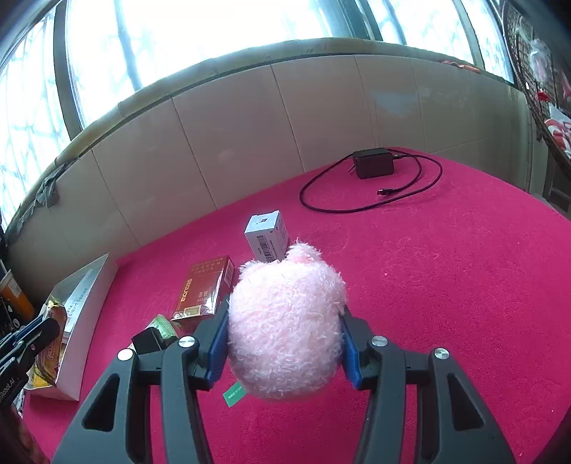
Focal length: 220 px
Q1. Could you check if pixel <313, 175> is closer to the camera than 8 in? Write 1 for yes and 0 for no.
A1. 0

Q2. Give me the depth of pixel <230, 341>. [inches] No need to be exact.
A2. About 3 in from the camera.

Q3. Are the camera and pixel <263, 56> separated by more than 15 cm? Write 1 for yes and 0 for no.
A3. 1

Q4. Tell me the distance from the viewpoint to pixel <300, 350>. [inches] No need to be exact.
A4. Approximately 3 in.

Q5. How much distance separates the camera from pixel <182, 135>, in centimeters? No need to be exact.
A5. About 35 cm.

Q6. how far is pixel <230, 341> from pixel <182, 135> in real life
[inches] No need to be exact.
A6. The distance is about 15 in.

